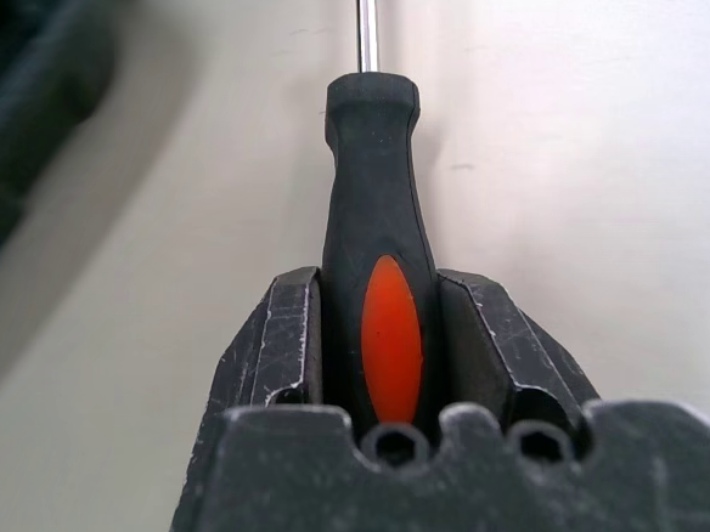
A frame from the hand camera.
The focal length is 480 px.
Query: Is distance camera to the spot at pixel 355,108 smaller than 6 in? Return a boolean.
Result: True
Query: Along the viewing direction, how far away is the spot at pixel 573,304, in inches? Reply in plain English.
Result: Around 4.4 in.
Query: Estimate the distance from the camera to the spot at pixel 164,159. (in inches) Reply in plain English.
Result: 4.8 in.
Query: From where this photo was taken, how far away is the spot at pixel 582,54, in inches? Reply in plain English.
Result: 5.5 in, roughly.
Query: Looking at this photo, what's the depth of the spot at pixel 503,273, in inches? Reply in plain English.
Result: Estimated at 4.5 in.
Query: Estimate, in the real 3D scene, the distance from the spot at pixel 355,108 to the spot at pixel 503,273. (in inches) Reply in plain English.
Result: Estimated: 2.0 in.
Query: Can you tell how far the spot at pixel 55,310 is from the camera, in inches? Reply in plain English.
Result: I'd estimate 4.2 in.
